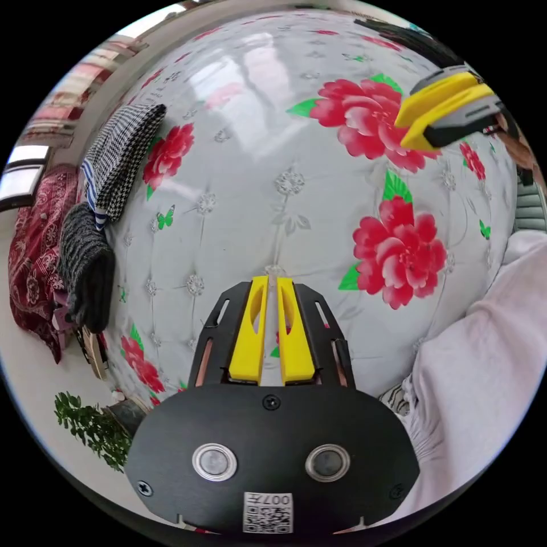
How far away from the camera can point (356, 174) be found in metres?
0.17

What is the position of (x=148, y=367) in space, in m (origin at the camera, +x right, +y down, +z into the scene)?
(-0.387, 0.271, 0.347)

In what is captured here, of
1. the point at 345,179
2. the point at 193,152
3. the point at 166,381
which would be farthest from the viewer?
the point at 166,381

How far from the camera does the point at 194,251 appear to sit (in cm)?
24.4

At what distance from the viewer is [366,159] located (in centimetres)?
16.4

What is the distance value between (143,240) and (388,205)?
452 mm

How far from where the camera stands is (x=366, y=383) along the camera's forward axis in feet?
0.68

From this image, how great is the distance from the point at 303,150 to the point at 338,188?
0.249 ft

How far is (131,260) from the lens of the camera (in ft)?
0.96

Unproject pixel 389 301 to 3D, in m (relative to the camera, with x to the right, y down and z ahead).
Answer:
(0.156, 0.032, 0.186)

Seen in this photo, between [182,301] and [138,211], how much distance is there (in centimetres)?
24.8

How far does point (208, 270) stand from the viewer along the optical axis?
0.24 m

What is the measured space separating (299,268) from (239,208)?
123mm

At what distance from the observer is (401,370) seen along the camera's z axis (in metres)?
0.19

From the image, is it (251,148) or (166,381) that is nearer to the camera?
(251,148)

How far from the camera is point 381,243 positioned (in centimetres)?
18.0

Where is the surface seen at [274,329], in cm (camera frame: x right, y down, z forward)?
(-0.2, 7.6, 23.0)

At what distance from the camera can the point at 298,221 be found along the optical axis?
7.92 inches

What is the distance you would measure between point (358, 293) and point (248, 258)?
0.16m

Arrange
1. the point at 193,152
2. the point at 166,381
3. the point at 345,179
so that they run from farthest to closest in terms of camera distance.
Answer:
the point at 166,381 → the point at 193,152 → the point at 345,179

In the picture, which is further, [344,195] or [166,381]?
[166,381]

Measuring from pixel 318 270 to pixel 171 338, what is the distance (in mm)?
326
